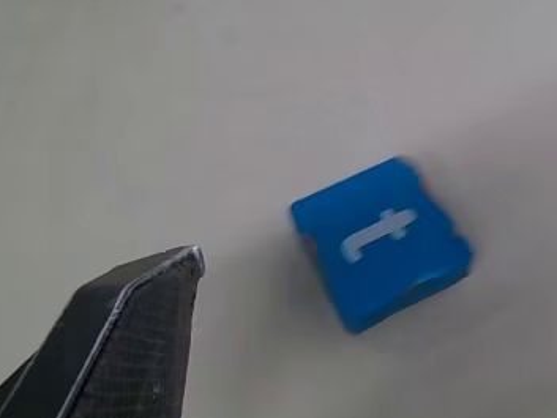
What's the range from the camera to pixel <455, 171>? No need to be exact. Answer in a sentence. Answer: Seen from the camera, pixel <455, 171> lies at a depth of 150 mm.
What's the z-distance of pixel <373, 164> from the camera? No need to be exact. Answer in a sentence. Answer: In this image, the depth of pixel <373, 164> is roughly 156 mm.
What is the distance between the camera and pixel <433, 343>? No need to be exact. Answer in a sentence. Answer: The camera is separated from pixel <433, 343> by 127 mm.
Tell me the distance from the viewpoint to pixel <423, 194>. No need to be exact. Answer in a sentence. Answer: From the lens, pixel <423, 194> is about 137 mm away.
Could you estimate how far pixel <406, 322> is from the camera? No need to be exact. Answer in a sentence. Answer: In this image, the depth of pixel <406, 322> is roughly 132 mm.
closer one? pixel <341, 275> / pixel <40, 404>
Answer in a sentence. Answer: Comparing pixel <341, 275> and pixel <40, 404>, the smaller distance from the camera belongs to pixel <40, 404>.
